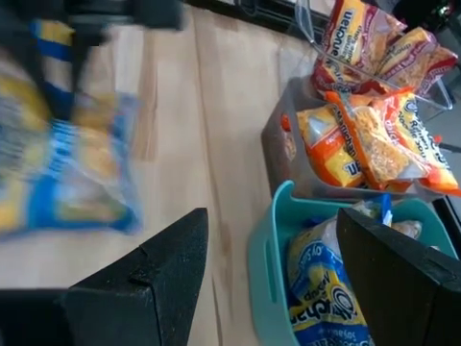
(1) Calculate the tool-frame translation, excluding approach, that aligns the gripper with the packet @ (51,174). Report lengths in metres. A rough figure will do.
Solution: 0.17 m left, then 0.03 m down
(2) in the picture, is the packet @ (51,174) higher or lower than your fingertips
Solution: higher
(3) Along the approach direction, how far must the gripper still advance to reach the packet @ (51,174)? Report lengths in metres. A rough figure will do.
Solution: approx. 0.14 m
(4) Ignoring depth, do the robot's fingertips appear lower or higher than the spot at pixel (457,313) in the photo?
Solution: higher
